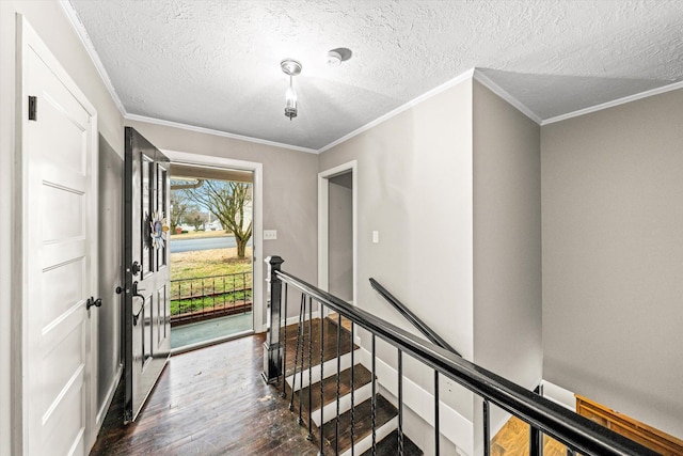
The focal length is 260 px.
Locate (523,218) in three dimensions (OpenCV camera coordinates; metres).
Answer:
(1.61, -0.09, 2.30)

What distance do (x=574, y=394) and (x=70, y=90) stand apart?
421 centimetres

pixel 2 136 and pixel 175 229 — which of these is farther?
pixel 175 229

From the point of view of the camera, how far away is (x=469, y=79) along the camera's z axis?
5.83 feet

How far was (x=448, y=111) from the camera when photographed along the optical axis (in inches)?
75.9

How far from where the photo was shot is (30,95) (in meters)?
0.96

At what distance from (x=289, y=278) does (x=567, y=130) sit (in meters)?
2.79

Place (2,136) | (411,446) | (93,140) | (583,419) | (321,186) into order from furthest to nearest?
(321,186)
(411,446)
(93,140)
(2,136)
(583,419)

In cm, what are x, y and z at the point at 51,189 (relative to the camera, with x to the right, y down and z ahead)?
(-126, -17, 112)

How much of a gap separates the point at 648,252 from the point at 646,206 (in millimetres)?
355

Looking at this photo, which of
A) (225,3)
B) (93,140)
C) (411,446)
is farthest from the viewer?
(411,446)

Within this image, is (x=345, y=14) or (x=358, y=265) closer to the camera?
(x=345, y=14)

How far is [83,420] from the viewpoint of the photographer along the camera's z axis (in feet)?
4.70

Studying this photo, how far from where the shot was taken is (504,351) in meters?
2.06

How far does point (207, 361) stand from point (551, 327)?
10.9ft

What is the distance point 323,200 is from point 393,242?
4.83 feet

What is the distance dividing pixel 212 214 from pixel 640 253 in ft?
18.1

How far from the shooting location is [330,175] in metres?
3.42

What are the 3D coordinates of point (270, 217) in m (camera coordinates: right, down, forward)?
(-0.89, -0.13, 3.25)

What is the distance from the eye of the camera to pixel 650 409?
198 centimetres

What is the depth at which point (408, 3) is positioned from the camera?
48.3 inches

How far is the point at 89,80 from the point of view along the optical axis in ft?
5.12

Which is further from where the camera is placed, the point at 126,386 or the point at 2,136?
the point at 126,386
